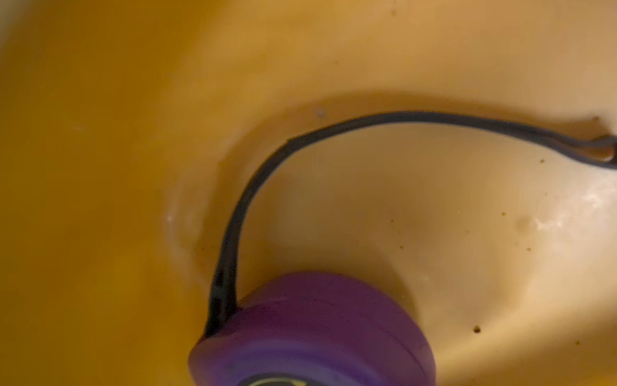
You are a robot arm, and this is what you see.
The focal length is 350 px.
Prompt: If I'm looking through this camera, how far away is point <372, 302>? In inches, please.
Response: 3.9

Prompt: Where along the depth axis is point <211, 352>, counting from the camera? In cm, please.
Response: 10.4

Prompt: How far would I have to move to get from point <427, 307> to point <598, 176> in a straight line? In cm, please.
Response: 6.1

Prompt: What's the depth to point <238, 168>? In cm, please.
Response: 11.1

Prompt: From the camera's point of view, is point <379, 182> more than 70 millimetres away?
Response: yes

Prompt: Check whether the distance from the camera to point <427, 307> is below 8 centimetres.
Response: no

